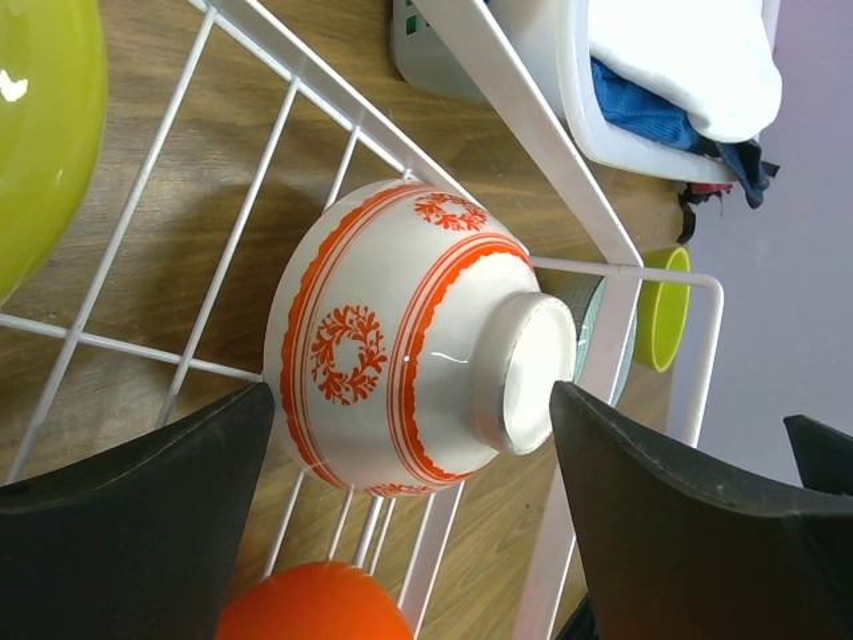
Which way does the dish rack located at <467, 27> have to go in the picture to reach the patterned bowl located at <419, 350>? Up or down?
Down.
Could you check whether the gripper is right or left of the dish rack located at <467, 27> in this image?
Left.
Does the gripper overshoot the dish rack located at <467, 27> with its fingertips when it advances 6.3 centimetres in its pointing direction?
Yep.
